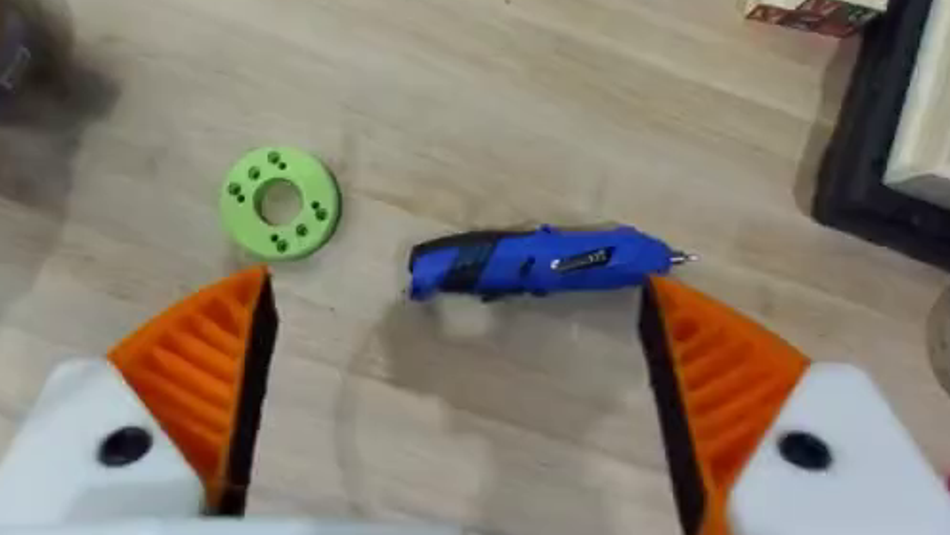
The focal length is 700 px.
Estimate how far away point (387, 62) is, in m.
0.57
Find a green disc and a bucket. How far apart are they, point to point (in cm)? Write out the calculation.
Green disc: pixel (276, 241), depth: about 54.4 cm
Bucket: pixel (16, 50), depth: about 49.8 cm
Offset in the image plane: about 22.1 cm
Depth offset = 54.4 - 49.8 = 4.6 cm
Distance = sqrt(offset in the image plane^2 + depth offset^2) = sqrt(22.1^2 + 4.6^2) = 22.6 cm
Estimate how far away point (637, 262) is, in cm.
52.6
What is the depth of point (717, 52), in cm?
58.7
